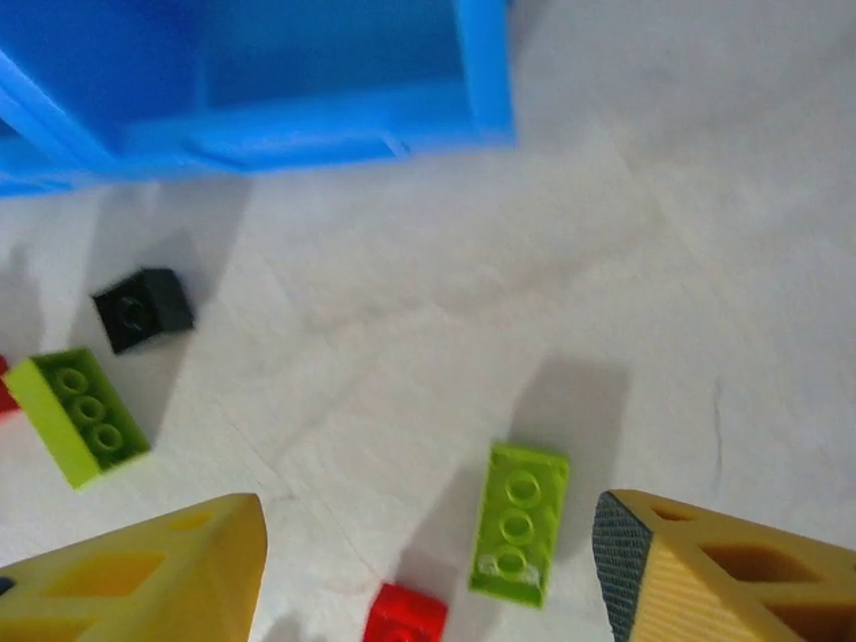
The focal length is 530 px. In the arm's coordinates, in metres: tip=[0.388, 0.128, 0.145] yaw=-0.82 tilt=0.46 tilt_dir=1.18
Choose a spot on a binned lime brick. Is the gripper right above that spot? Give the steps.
Binned lime brick: pixel (527, 478)
Where the gripper would land: (491, 391)
Error right in the image ~ 0.015 m
Error up in the image ~ -0.032 m
Image right, in the arm's axes = (cos(yaw), sin(yaw)) = (cos(-0.82), sin(-0.82)) = (0.682, -0.731)
Image up, in the arm's axes = (-sin(yaw), cos(yaw)) = (0.731, 0.682)
Move = error right * image right + error up * image up = 0.015 * (0.682, -0.731) + (-0.032) * (0.731, 0.682) = (-0.013, -0.033) m
Goal = tip + move = (0.388, 0.128) + (-0.013, -0.033) = (0.375, 0.095) m
Distance to move = sqrt((-0.013)**2 + (-0.033)**2) = 0.035 m
Lined up (within 0.02 m)? 0.035 >= 0.02, so no
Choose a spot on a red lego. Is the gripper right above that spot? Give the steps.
Red lego: pixel (403, 615)
Where the gripper would land: (491, 391)
Error right in the image ~ -0.036 m
Error up in the image ~ -0.091 m
Image right, in the arm's axes = (cos(yaw), sin(yaw)) = (cos(-0.82), sin(-0.82)) = (0.682, -0.731)
Image up, in the arm's axes = (-sin(yaw), cos(yaw)) = (0.731, 0.682)
Move = error right * image right + error up * image up = -0.036 * (0.682, -0.731) + (-0.091) * (0.731, 0.682) = (-0.091, -0.036) m
Goal = tip + move = (0.388, 0.128) + (-0.091, -0.036) = (0.297, 0.092) m
Distance to move = sqrt((-0.091)**2 + (-0.036)**2) = 0.098 m
Lined up (within 0.02 m)? 0.098 >= 0.02, so no
